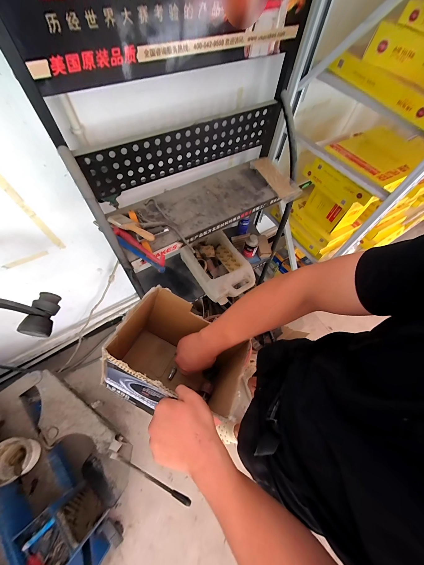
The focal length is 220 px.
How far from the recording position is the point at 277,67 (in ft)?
2.03

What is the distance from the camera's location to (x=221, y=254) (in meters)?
1.07

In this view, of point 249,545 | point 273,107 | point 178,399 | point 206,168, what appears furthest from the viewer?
point 206,168

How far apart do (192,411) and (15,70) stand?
632 millimetres

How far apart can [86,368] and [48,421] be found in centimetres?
44.5

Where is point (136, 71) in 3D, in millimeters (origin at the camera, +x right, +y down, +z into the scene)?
(-158, -444, 456)

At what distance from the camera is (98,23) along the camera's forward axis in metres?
0.38

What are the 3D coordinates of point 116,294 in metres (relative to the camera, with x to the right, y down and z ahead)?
(-0.534, 0.067, 1.216)

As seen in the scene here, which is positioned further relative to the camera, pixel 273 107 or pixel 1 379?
pixel 1 379

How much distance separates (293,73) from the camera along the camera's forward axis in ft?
2.18

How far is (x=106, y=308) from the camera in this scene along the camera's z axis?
1.20 m

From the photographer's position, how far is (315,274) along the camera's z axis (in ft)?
1.08

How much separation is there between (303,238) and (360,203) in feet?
0.91

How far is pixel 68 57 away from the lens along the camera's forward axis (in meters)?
0.39

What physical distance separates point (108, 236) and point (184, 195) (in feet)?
1.06

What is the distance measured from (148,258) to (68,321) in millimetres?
795

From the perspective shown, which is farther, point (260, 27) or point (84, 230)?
point (84, 230)

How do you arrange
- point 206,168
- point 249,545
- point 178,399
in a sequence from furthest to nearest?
point 206,168 → point 178,399 → point 249,545

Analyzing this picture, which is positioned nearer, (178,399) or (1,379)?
(178,399)

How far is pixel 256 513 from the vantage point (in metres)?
0.27

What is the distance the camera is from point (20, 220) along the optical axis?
25.61 inches

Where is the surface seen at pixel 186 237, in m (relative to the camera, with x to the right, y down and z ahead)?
(-0.081, -0.141, 0.678)

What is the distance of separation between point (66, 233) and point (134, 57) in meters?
0.55
